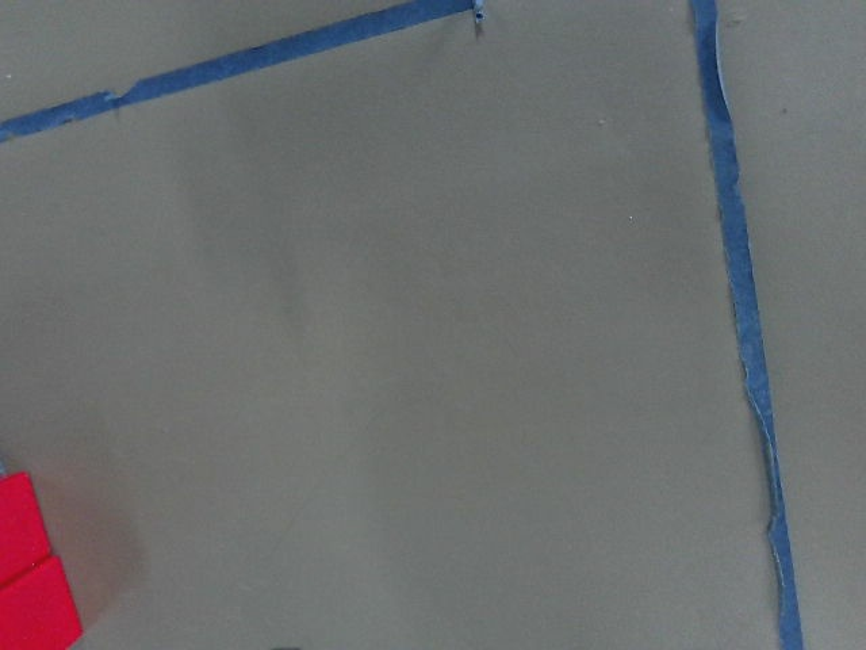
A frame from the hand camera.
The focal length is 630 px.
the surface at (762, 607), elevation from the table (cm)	0.0
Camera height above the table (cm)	28.7
